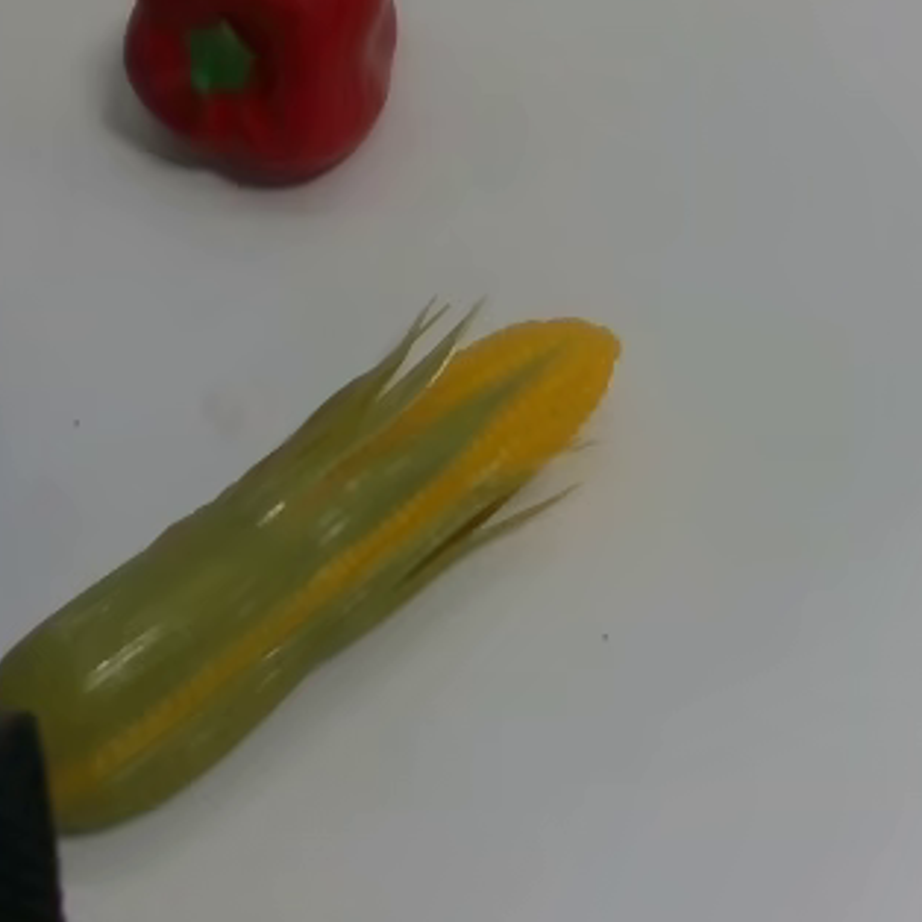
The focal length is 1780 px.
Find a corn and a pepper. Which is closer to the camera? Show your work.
Corn: at (292, 582), depth: about 41.1 cm
Pepper: at (262, 24), depth: about 50.0 cm
Depths: 41.1 < 50.0
Closer to the camera: corn
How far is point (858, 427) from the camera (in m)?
0.487
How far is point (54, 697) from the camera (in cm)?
38.6
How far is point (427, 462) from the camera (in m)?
0.430
